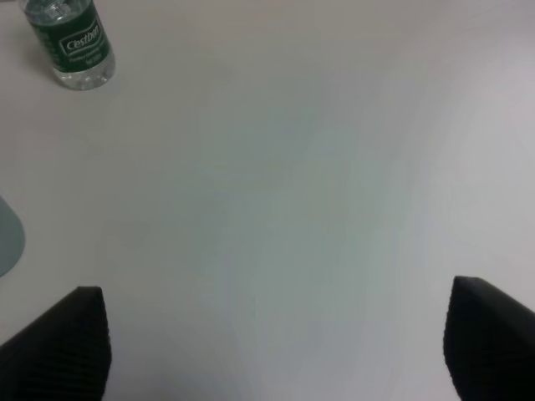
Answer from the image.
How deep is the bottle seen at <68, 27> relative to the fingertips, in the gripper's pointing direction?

36.3cm

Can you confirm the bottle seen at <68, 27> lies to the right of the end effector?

No

